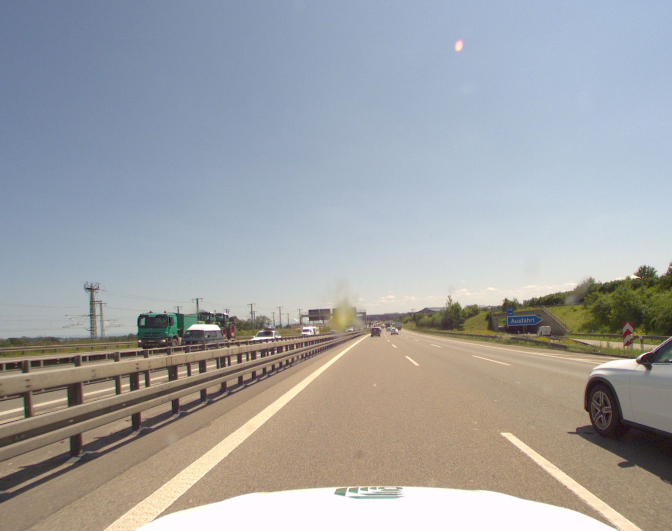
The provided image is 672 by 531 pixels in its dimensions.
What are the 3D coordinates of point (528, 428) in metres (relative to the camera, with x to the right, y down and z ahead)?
(2.88, 2.37, 5.80)

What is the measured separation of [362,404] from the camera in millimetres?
8181

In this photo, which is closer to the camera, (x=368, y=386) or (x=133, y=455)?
(x=133, y=455)

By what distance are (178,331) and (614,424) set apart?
34642 mm

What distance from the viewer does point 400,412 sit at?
7.29 meters

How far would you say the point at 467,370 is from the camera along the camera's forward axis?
559 inches

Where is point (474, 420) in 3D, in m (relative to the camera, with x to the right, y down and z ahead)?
(2.24, 2.47, 6.38)

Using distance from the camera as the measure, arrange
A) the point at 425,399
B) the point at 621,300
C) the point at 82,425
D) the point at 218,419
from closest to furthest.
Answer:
1. the point at 82,425
2. the point at 218,419
3. the point at 425,399
4. the point at 621,300

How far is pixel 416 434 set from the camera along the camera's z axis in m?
5.60

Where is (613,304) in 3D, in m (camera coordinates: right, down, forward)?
(42.99, 5.93, 62.06)

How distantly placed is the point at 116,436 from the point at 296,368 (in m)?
10.6

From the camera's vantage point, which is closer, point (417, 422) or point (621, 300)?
point (417, 422)

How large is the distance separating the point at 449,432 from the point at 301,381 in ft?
23.1

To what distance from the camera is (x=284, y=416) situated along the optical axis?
281 inches

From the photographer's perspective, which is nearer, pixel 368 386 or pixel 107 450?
pixel 107 450

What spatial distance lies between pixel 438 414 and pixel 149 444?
4521mm

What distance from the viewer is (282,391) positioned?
10398mm

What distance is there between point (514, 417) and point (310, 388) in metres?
5.55

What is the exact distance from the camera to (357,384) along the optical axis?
11391 mm

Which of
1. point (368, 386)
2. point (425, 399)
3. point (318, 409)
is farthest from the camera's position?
point (368, 386)

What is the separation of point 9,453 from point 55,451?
2.06 meters

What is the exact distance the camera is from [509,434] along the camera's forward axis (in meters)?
5.47

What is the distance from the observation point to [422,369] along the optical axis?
49.7 ft
